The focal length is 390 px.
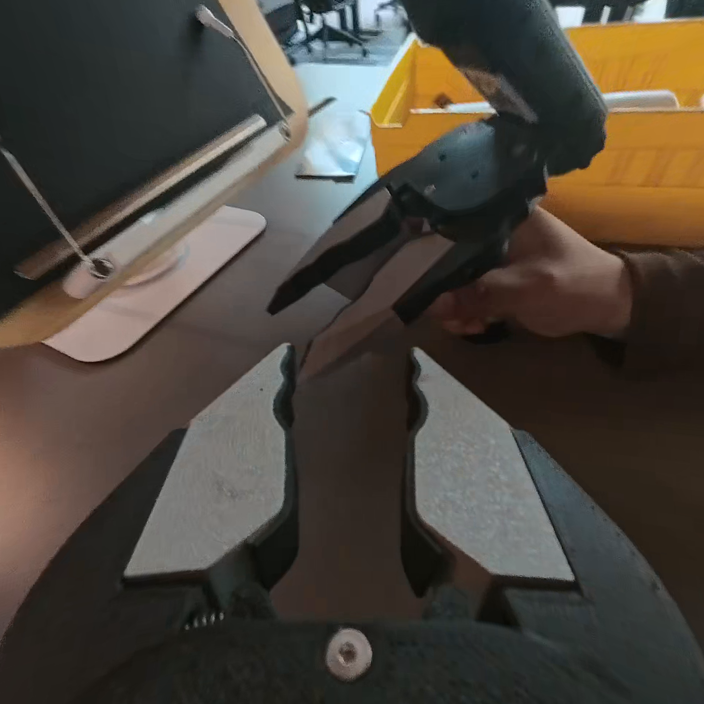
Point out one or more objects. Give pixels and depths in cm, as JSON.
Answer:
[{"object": "silvery sheet", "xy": [335, 149], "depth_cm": 52.1}, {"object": "wooden-edged black book stand", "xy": [66, 124], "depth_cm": 23.2}, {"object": "yellow bin", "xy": [639, 158], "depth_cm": 28.3}, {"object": "dark table", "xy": [590, 472], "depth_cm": 20.8}]

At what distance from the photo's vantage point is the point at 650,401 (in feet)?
0.768

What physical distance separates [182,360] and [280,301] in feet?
0.355

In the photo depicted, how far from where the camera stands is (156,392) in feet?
0.909

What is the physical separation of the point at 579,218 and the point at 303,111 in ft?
0.842

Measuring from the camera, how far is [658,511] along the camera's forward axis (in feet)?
0.625

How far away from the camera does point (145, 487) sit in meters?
0.076

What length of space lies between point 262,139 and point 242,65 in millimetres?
66

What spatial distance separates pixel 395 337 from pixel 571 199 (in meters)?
0.180

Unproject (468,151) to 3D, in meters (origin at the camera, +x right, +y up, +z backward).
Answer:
(0.058, 0.098, -0.201)

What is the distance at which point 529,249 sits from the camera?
8.87 inches

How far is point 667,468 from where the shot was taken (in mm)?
206

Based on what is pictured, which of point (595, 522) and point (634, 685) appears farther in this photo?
point (595, 522)

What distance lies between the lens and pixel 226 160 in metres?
0.301

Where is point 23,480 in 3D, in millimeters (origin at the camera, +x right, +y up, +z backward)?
(-209, -83, -239)

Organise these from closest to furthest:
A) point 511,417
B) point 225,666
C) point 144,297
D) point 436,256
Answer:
1. point 225,666
2. point 436,256
3. point 511,417
4. point 144,297

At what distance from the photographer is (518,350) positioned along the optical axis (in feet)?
0.890
